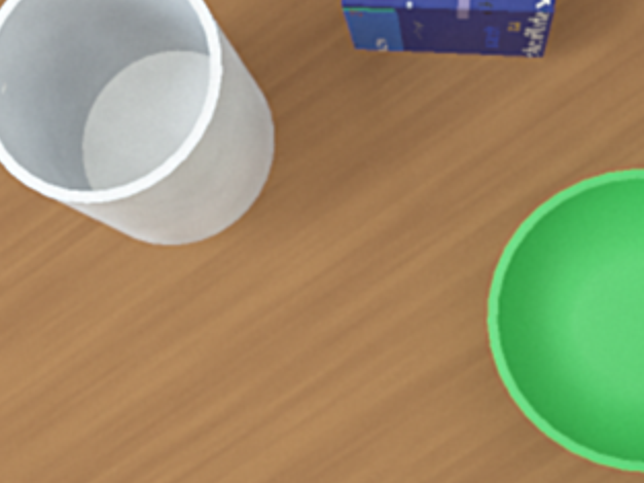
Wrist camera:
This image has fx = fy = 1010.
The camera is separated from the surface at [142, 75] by 15.9 in.
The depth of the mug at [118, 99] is 15.9 in.
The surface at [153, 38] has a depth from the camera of 15.3 in.
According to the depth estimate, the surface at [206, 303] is 15.4 in from the camera.
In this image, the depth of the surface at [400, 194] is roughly 15.3 in.
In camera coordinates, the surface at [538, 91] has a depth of 15.2 in.
